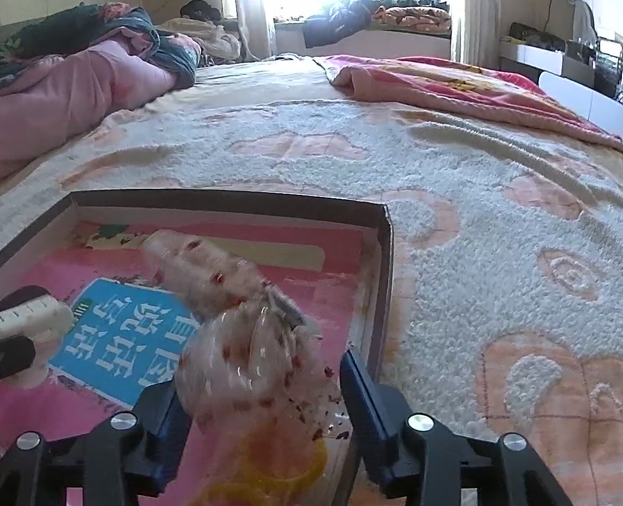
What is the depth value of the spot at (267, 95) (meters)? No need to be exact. 0.70 meters
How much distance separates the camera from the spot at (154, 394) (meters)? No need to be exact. 0.08 meters
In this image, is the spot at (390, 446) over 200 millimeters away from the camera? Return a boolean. False
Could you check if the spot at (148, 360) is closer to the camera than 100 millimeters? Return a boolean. False
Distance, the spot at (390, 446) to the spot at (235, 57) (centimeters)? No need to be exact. 234 centimeters
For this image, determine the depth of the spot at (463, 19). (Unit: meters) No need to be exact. 1.87 meters
